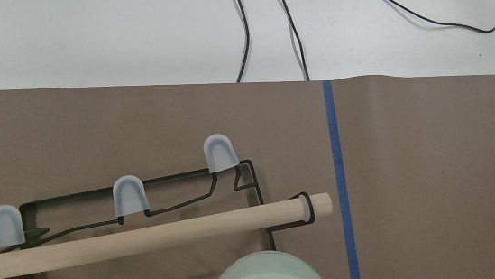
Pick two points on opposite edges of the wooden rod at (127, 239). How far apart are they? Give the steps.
Real size ≈ 1.4 cm
Edges: (126, 231), (131, 255)
Size in pixels = √((131 - 126)² + (255 - 231)²) = 25 px
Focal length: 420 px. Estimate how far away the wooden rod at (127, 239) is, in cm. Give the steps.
Depth = focal length · real size / size in pixels = 420 · 1.4 / 25 = 23.5 cm
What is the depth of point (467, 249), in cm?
44.6
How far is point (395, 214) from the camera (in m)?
0.45
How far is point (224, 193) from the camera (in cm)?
43.0
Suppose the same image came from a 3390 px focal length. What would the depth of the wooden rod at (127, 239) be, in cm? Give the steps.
Depth = focal length · real size / size in pixels = 3390 · 1.4 / 25 = 189.8 cm
